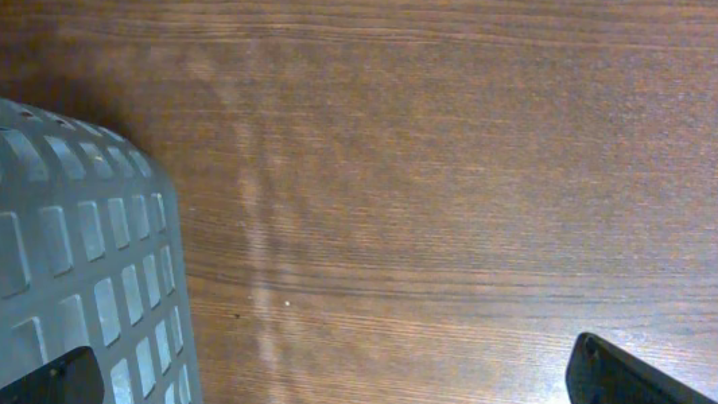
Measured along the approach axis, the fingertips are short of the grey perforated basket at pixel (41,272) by 53 millimetres.
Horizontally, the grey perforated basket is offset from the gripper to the left.
